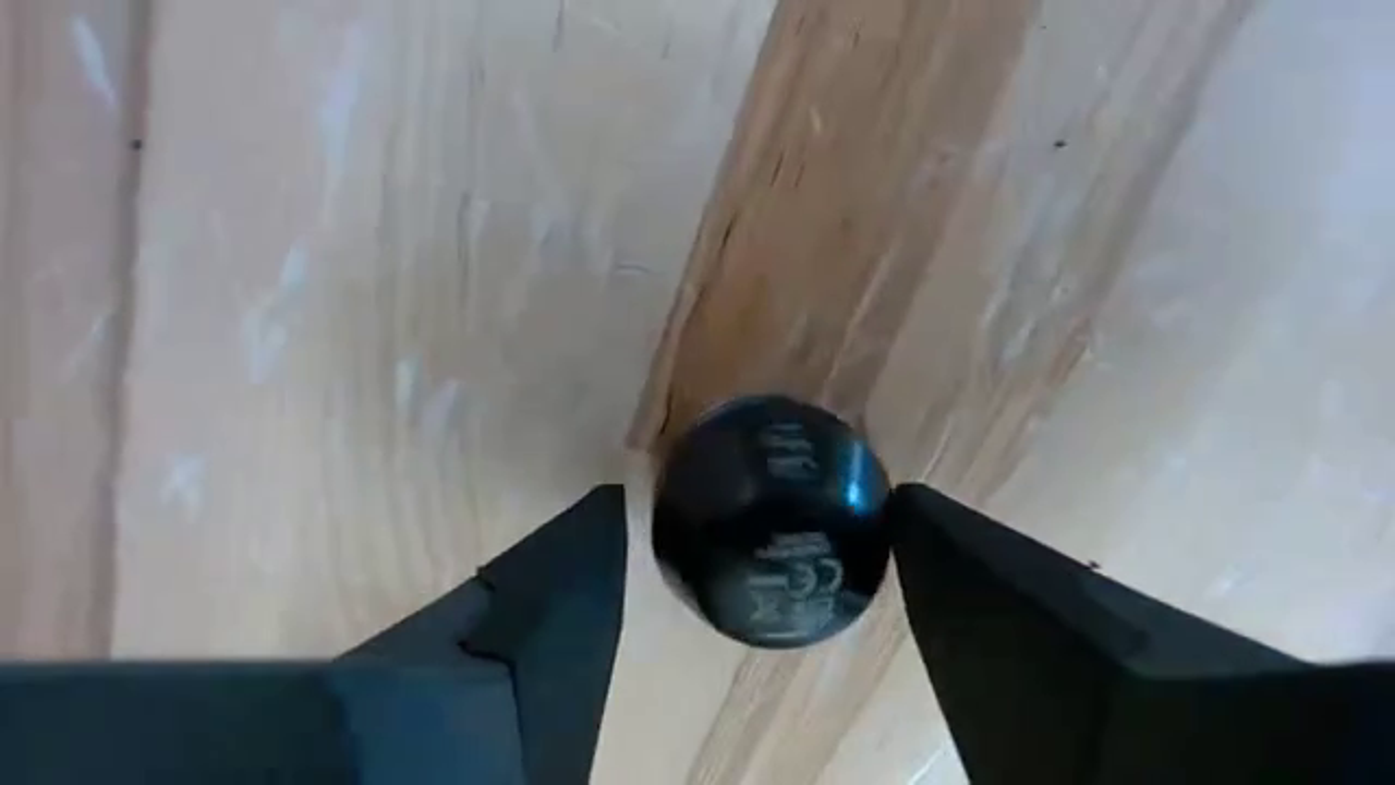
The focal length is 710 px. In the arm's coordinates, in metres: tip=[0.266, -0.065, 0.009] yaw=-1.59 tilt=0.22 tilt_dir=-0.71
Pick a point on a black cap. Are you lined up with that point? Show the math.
Black cap: pixel (772, 524)
Spot straight below the gripper: (767, 521)
Error right in the picture ~ -0.003 m
Error up in the picture ~ 0.006 m
Picture right, in the arm's axes = (cos(yaw), sin(yaw)) = (cos(-1.59), sin(-1.59)) = (-0.019, -1.000)
Picture up, in the arm's axes = (-sin(yaw), cos(yaw)) = (1.000, -0.019)
Move = error right * picture right + error up * picture up = -0.003 * (-0.019, -1.000) + 0.006 * (1.000, -0.019) = (0.006, 0.003) m
Target = tip + move = (0.266, -0.065) + (0.006, 0.003) = (0.272, -0.062) m
Length of the move = sqrt(0.006**2 + 0.003**2) = 0.007 m
Lined up (within 0.02 m)? 0.007 < 0.02, so yes
